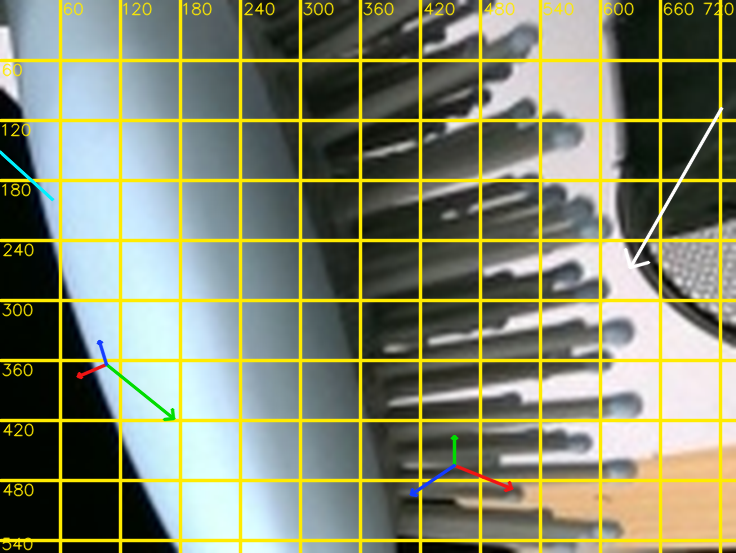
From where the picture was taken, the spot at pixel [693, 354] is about 42.1 centimeters away.
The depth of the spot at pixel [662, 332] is 42.1 centimeters.
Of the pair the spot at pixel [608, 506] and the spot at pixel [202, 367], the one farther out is the spot at pixel [608, 506].
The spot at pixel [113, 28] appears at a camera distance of 7.4 centimeters.
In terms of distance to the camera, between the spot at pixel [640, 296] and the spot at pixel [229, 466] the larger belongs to the spot at pixel [640, 296].
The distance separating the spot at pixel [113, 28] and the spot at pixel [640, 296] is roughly 36.3 centimeters.
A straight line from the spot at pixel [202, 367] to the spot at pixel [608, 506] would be 53.2 centimeters long.
